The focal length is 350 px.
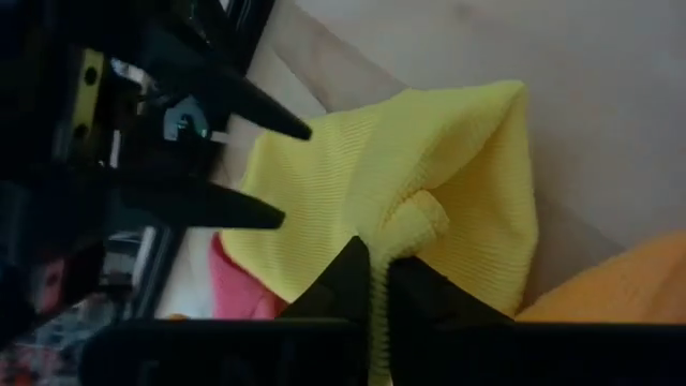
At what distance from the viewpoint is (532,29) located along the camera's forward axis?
145 mm

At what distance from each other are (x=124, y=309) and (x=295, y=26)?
579 millimetres

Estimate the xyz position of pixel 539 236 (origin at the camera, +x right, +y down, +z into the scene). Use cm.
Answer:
(7.5, 1.5, 13.2)

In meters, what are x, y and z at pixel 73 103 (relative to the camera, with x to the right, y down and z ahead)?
(-0.091, -0.031, 0.115)

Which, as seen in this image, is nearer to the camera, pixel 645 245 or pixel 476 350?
pixel 476 350

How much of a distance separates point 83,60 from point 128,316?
620mm

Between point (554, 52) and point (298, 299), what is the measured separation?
0.458ft

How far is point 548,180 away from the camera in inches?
5.22

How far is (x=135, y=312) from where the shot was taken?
57.0 cm

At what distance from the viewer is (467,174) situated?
0.122m

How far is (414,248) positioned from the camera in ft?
0.293

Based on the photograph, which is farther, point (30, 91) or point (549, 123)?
point (549, 123)

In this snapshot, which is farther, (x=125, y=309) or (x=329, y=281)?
(x=125, y=309)

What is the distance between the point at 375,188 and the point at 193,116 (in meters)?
0.348

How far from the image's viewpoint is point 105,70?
123mm

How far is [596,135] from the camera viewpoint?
12.2 cm

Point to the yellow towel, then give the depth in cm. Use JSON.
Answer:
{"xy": [429, 204], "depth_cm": 9.5}

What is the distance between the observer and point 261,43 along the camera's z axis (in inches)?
14.12
